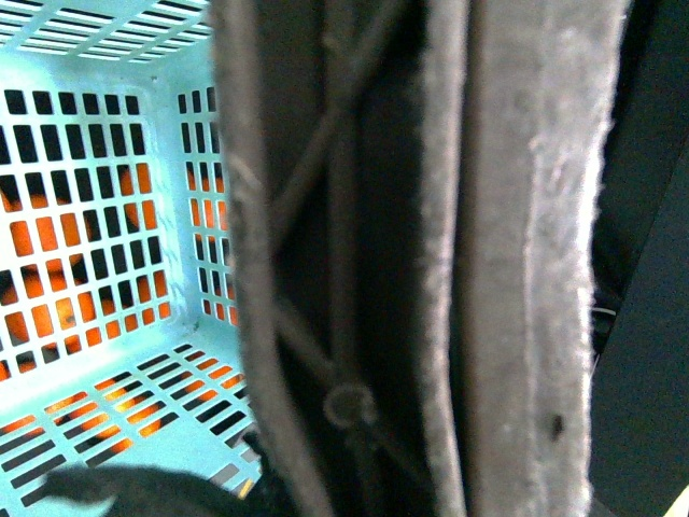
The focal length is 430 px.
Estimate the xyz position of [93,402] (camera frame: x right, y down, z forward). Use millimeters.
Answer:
(-165, 91, 280)

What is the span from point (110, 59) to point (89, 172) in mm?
71

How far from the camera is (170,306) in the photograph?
33.9cm

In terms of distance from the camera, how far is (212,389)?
0.958 feet

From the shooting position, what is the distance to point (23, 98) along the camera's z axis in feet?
0.798

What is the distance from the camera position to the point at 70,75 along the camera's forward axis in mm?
259

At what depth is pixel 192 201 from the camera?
1.063 feet

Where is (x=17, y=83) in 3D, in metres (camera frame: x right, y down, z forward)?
(-0.184, -0.102, 0.240)

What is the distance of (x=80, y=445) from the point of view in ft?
0.802

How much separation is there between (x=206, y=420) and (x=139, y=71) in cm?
22.9

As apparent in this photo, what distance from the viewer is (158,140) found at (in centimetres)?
30.3

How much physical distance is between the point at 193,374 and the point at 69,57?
0.707 feet

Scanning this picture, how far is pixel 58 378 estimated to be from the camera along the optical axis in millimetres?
286

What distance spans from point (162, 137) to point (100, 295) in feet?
0.396

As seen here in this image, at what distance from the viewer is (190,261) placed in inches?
13.19

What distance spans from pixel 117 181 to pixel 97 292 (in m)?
0.078

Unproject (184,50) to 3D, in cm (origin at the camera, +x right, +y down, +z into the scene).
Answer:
(-10.1, -13.6, 27.0)

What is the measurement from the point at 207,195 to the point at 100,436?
0.171 meters
